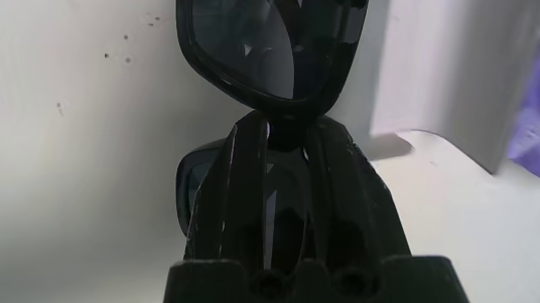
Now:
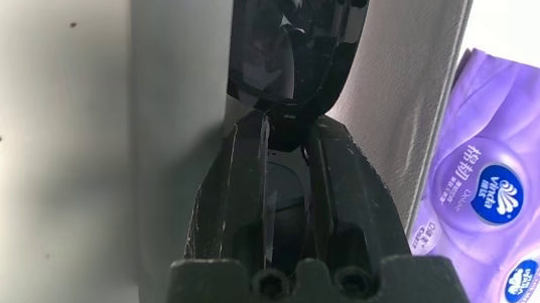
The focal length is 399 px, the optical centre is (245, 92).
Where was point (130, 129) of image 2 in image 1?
hidden
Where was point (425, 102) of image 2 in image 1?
[534, 2]
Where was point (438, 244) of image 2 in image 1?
out of view
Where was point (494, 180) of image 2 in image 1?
out of view
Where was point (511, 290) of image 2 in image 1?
out of view
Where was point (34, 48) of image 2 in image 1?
out of view
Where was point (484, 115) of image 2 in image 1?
out of view
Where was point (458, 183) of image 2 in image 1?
out of view
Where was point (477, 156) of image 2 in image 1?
out of view
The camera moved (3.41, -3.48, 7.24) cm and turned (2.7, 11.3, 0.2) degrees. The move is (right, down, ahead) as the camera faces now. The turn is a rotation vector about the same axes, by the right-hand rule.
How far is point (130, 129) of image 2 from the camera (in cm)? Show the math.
Same point in image 1: hidden, so can't triangulate
Depth by eye ~ 13.0 cm
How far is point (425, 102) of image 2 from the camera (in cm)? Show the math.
Same point in image 1: (534, 2)
Lens distortion: small
Without the rotation = (534, 2) rotated by (-2.7, -11.3, -0.2) degrees = (426, 29)
Parallax in y = 29 - 102 = -73 px
Pixels from centre = 29 - 92 = -63 px
Depth = (focal length * move down - pixels from centre * move ahead) / parallax = (399 * (-3.48) - (-63) * 7.24) / (-73) = (-1388.52 - (-456.12)) / (-73) = -932.4 / (-73) = 12.8 cm
